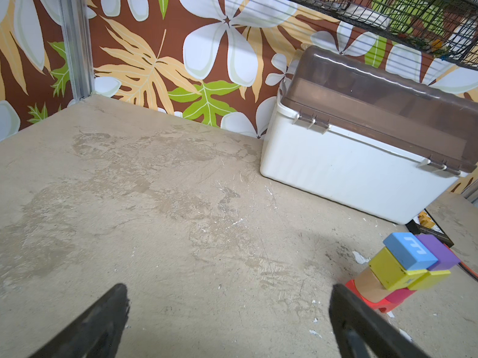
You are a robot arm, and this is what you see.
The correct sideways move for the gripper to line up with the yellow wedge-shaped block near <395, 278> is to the right.
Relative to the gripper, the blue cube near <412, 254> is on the right.
